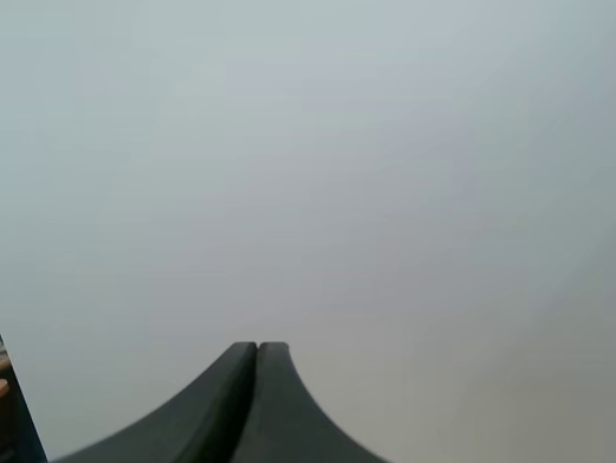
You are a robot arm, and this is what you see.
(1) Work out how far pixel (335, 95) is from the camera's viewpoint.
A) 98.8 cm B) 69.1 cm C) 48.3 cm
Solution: C
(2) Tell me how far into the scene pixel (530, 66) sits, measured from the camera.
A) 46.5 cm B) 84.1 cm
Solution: A
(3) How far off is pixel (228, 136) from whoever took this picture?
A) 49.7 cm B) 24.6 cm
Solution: A
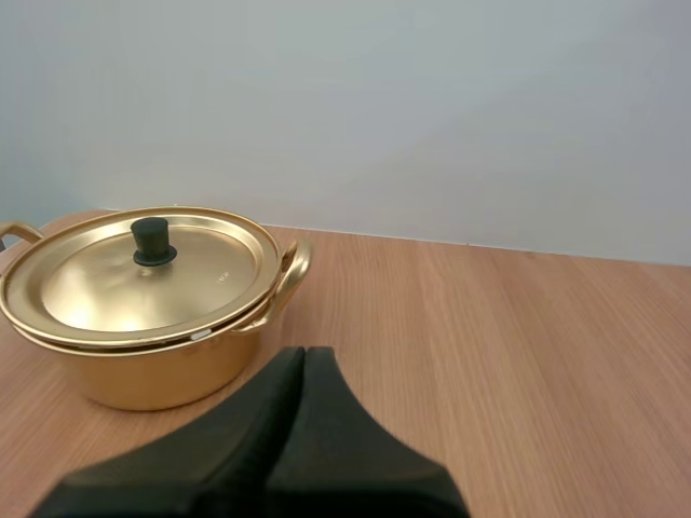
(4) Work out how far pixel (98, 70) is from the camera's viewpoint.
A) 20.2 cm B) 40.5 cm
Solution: B
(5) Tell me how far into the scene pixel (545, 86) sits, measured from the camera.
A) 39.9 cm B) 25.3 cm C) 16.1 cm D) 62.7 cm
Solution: A
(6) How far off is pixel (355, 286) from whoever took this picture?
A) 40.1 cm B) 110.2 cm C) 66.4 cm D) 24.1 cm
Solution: A
